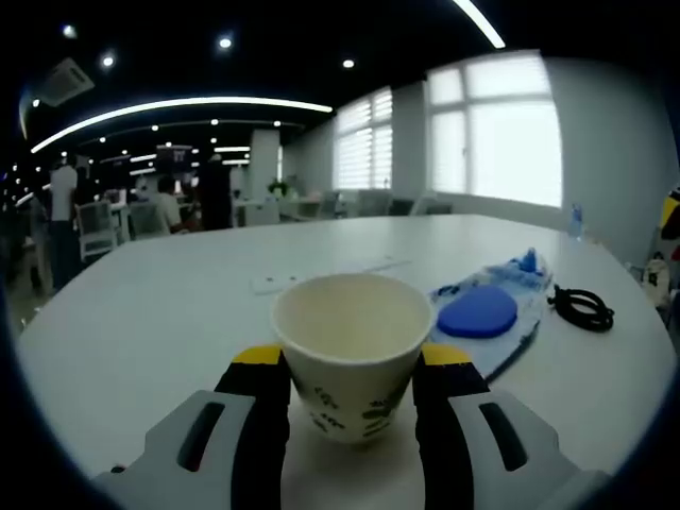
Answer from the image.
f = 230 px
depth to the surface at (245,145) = 509 centimeters
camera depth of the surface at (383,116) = 312 centimeters
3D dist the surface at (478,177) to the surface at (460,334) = 250 centimeters
